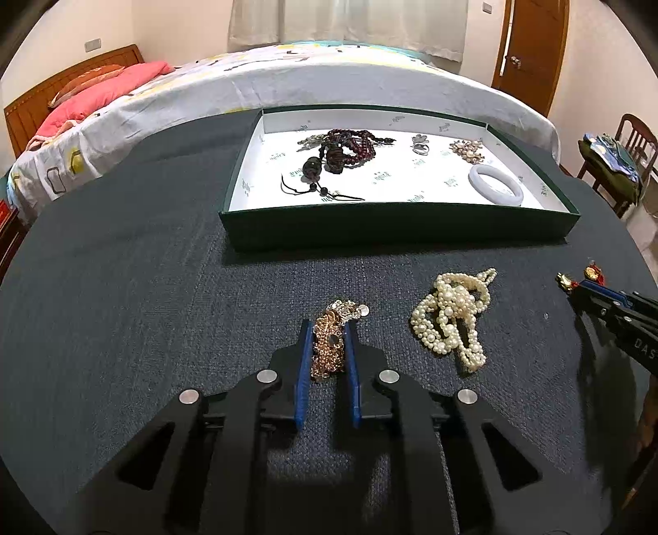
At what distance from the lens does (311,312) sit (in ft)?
0.449

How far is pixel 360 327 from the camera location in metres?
0.132

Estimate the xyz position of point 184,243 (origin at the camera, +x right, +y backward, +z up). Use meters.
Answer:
(-0.108, -0.167, 0.017)

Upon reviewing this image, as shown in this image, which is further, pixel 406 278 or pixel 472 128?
pixel 472 128

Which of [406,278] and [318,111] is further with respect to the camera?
[318,111]

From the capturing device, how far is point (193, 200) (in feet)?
0.655

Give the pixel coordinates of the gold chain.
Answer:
(329, 346)

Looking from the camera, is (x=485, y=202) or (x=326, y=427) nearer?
(x=326, y=427)

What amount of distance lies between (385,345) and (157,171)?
31.0cm

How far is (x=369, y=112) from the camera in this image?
278mm

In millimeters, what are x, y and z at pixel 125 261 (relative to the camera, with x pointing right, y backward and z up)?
(-164, -155, 4)

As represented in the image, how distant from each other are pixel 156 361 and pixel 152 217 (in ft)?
0.457

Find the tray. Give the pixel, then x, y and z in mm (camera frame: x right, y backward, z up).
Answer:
(394,231), at (42, -158, 22)

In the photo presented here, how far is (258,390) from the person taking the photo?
0.070 m

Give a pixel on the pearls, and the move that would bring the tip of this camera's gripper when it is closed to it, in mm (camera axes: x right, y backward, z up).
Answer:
(452, 320), offset (70, 0, 3)

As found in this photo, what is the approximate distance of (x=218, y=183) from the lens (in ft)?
0.711

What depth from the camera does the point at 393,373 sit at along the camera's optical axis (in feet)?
0.256

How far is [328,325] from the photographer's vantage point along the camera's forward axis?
0.422 ft

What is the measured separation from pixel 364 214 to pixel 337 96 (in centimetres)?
40.2

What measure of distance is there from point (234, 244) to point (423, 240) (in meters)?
0.127
